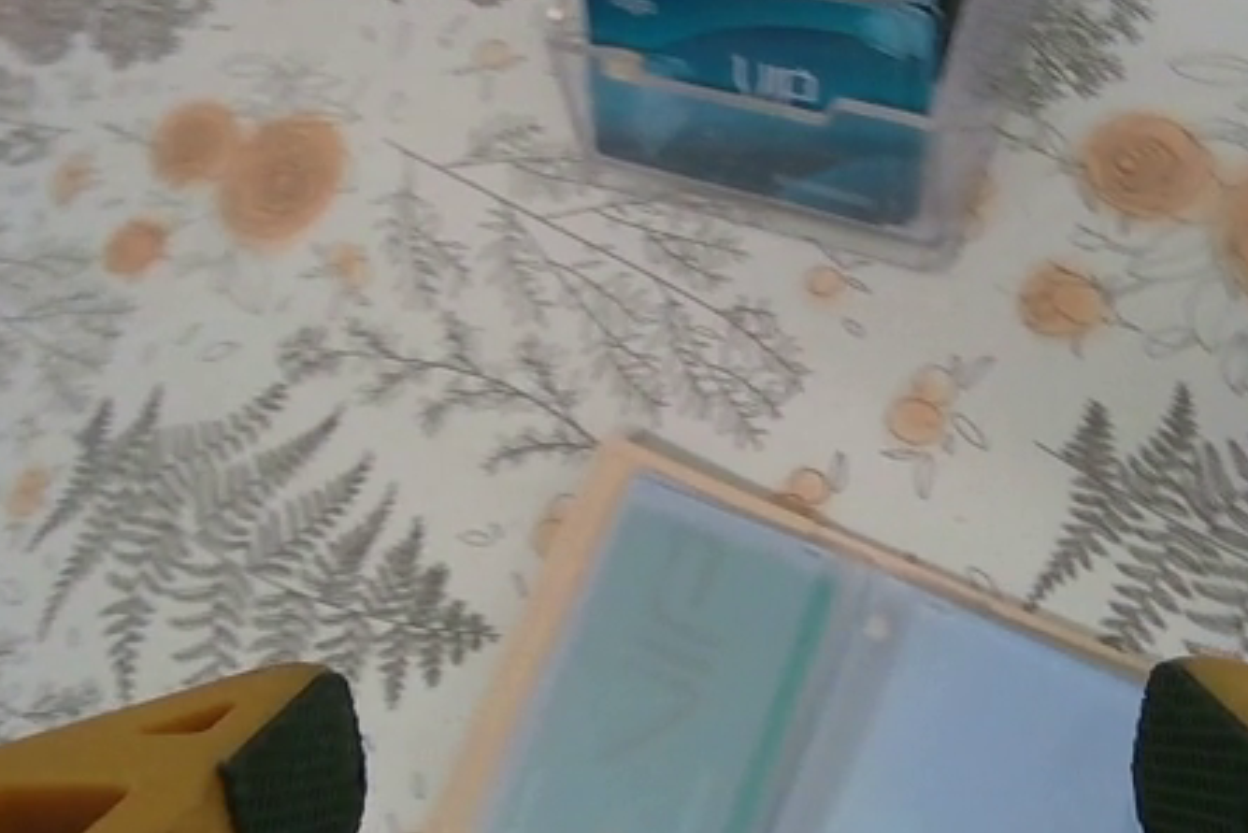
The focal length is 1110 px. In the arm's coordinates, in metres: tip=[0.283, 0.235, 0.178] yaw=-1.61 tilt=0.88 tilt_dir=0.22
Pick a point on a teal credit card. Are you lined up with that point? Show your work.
Teal credit card: at (632, 809)
Spot straight below the gripper: (970, 735)
Offset right in the image ≈ -0.075 m
Offset up in the image ≈ -0.015 m
Image right, in the arm's axes = (cos(yaw), sin(yaw)) = (cos(-1.61), sin(-1.61)) = (-0.039, -0.999)
Image up, in the arm's axes = (-sin(yaw), cos(yaw)) = (0.999, -0.039)
Move = offset right * image right + offset up * image up = -0.075 * (-0.039, -0.999) + (-0.015) * (0.999, -0.039) = (-0.012, 0.076) m
Goal = tip + move = (0.283, 0.235) + (-0.012, 0.076) = (0.271, 0.311) m
Length of the move = sqrt((-0.012)^2 + 0.076^2) = 0.077 m
Lined up (within 0.02 m)? 0.077 >= 0.02, so no
